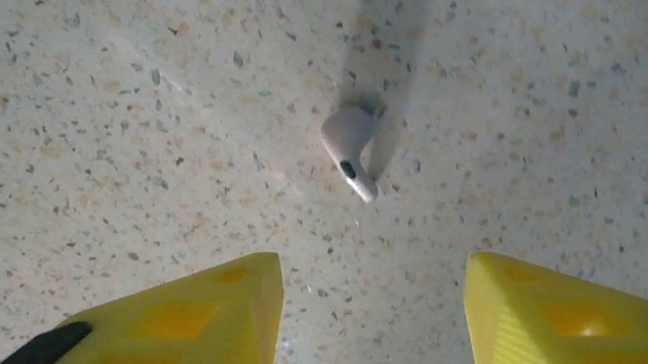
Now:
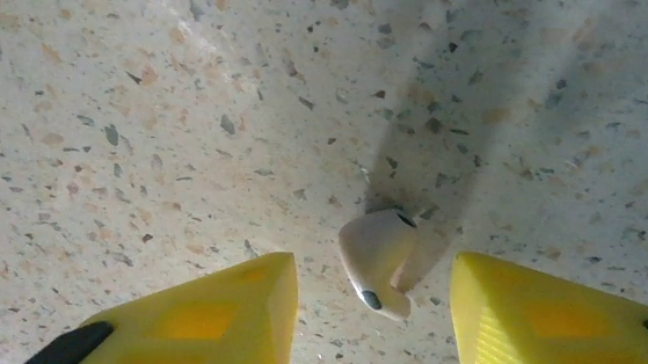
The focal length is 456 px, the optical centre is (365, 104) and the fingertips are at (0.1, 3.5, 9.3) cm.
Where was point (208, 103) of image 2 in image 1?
[224, 44]
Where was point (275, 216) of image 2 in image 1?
[274, 128]
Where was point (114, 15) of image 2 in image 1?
out of view
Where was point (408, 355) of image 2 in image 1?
[382, 241]
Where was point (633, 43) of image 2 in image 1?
out of view
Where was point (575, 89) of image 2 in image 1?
[462, 8]
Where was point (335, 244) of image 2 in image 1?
[319, 146]
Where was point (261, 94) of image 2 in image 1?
[260, 33]
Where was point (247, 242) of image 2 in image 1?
[255, 154]
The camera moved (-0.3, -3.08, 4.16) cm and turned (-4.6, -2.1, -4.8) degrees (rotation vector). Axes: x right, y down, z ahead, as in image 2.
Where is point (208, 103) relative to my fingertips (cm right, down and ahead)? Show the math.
Same point in image 1: (224, 44)
Lens distortion: small
Without the rotation = (224, 44) rotated by (4.6, 2.1, 4.8) degrees = (247, -4)
Parallax in y = -4 - 103 = -107 px
Pixels from centre = -4 - 104 = -108 px
Depth = (focal length × move down - pixels from centre × move ahead) / parallax = (456 × (-3.08) - (-108) × 4.16) / (-107) = (-1404.48 - (-449.28)) / (-107) = -955.2 / (-107) = 8.9 cm
Right of the camera = (x - centre x) × depth / focal length = (208 - 365) × 8.9 / 456 = -3.1 cm
Down from the camera = (y - centre y) × depth / focal length = (103 - 104) × 8.9 / 456 = 0.0 cm
Offset = (right, down, depth) - fingertips = (-3.1, 0.0, 8.9) - (0.1, 3.5, 9.3) = (-3.2, -3.5, -0.4) cm
Would the fingertips close on that exact spot? no
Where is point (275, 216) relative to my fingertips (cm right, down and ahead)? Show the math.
Same point in image 1: (274, 128)
Lens distortion: small
Without the rotation = (274, 128) rotated by (4.6, 2.1, 4.8) degrees = (291, 84)
Parallax in y = 84 - 216 = -132 px
Pixels from centre = 84 - 104 = -20 px
Depth = (focal length × move down - pixels from centre × move ahead) / parallax = (456 × (-3.08) - (-20) × 4.16) / (-132) = (-1404.48 - (-83.2)) / (-132) = -1321.28 / (-132) = 10.0 cm
Right of the camera = (x - centre x) × depth / focal length = (275 - 365) × 10.0 / 456 = -2.0 cm
Down from the camera = (y - centre y) × depth / focal length = (216 - 104) × 10.0 / 456 = 2.5 cm
Offset = (right, down, depth) - fingertips = (-2.0, 2.5, 10.0) - (0.1, 3.5, 9.3) = (-2.1, -1.0, 0.7) cm
Would the fingertips close on that exact spot? maybe
